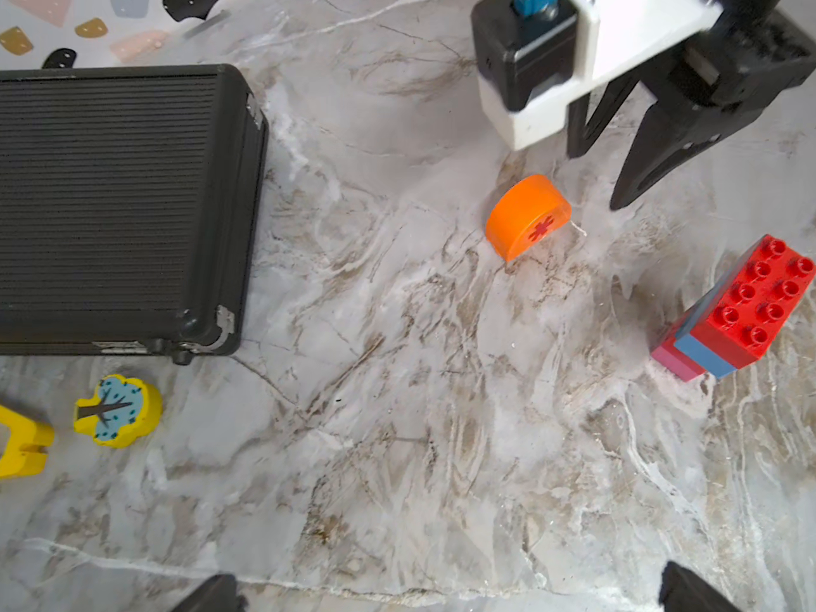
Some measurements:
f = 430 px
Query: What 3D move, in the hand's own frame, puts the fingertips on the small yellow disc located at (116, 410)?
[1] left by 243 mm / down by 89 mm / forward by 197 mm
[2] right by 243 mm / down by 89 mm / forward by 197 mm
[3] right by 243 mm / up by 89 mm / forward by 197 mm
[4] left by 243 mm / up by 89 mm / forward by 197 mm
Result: [1] left by 243 mm / down by 89 mm / forward by 197 mm
